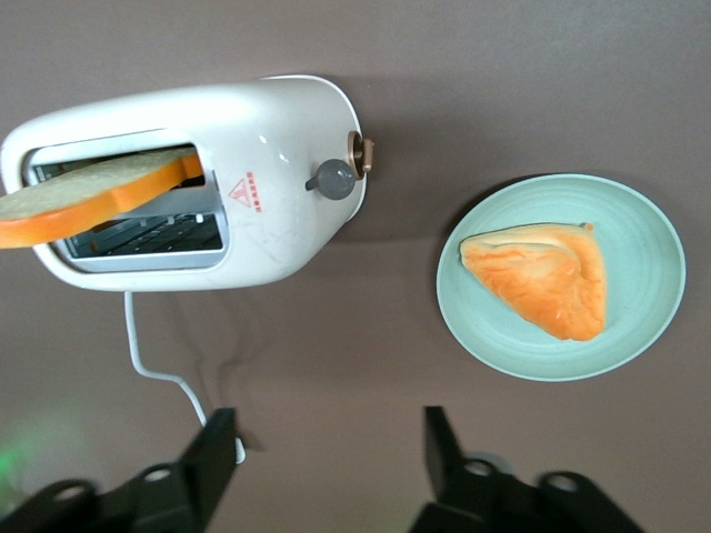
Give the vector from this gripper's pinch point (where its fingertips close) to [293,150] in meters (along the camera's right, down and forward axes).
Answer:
(-0.029, -0.121, 0.092)

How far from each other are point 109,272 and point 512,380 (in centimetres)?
38.3

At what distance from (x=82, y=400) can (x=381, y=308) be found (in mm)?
494

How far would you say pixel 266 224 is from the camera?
254 millimetres

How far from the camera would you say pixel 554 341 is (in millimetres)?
407

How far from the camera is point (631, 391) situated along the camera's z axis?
0.42m

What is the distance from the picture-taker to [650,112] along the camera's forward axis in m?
0.32

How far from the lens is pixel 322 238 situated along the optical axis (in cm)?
29.3

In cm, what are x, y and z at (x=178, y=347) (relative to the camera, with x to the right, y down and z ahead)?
(-23.0, 10.1, 53.9)

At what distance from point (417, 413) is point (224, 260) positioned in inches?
12.42

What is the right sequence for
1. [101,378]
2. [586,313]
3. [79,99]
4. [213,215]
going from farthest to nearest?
[101,378]
[79,99]
[586,313]
[213,215]

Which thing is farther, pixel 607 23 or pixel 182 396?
pixel 182 396

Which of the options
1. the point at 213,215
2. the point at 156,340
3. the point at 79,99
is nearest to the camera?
the point at 213,215

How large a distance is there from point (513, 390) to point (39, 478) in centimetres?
81.3

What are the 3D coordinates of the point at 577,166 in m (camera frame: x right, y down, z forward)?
(0.178, -0.083, 0.349)

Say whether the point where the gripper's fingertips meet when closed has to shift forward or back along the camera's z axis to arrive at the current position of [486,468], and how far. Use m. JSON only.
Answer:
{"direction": "back", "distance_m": 0.054}

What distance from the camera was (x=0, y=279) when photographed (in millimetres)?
567

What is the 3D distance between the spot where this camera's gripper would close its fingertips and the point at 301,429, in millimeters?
423

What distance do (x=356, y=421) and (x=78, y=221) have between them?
1.285 ft

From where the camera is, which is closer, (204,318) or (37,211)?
(37,211)

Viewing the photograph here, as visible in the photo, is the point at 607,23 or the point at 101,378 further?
the point at 101,378

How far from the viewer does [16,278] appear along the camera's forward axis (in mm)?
559

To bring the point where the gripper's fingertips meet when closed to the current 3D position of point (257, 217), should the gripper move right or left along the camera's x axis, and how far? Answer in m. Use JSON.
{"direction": "left", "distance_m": 0.051}

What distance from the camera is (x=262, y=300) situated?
0.48 m

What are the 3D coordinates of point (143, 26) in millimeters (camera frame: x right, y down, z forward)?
(-198, -221, 388)

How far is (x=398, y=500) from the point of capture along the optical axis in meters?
0.55

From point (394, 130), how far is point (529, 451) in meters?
0.37
